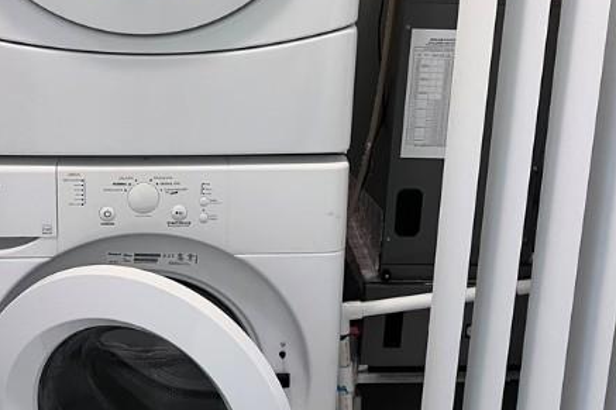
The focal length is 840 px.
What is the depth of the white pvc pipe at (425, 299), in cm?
137.2
